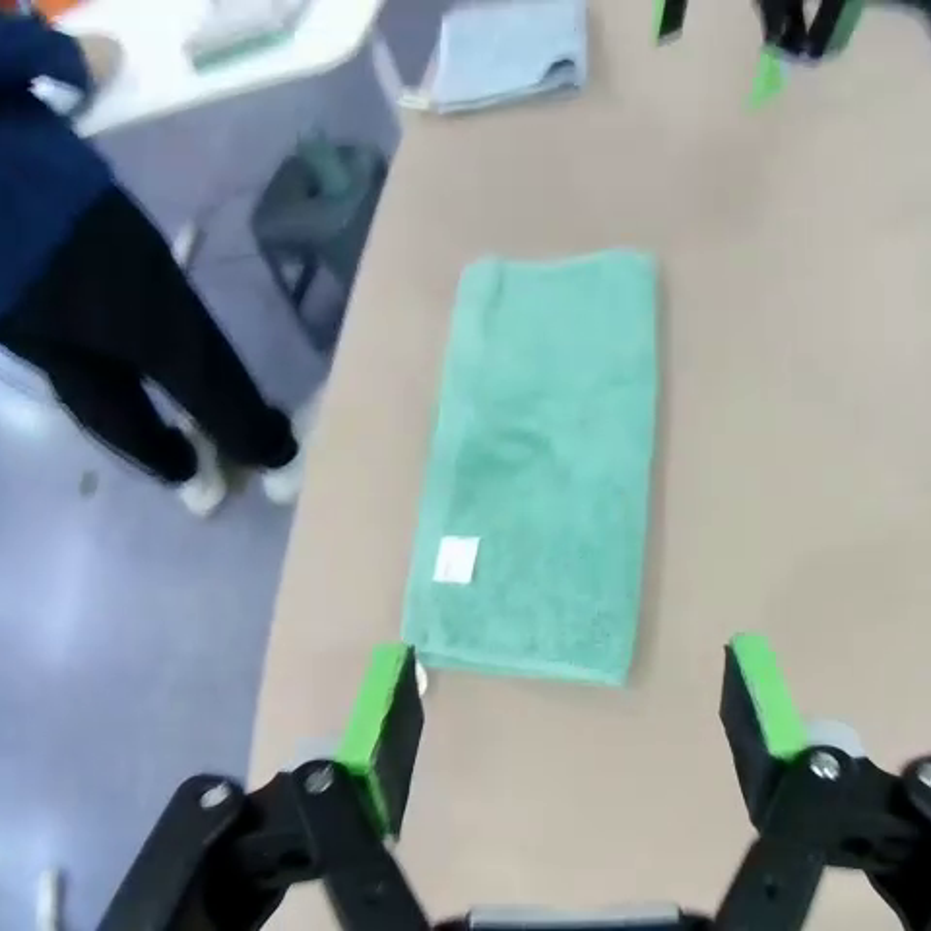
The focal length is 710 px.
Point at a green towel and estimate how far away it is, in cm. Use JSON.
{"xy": [538, 468], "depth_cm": 52.0}
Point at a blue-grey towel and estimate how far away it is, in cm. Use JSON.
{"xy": [511, 51], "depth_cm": 67.9}
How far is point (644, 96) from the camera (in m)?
0.649
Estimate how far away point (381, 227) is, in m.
0.635
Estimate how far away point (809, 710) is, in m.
0.436
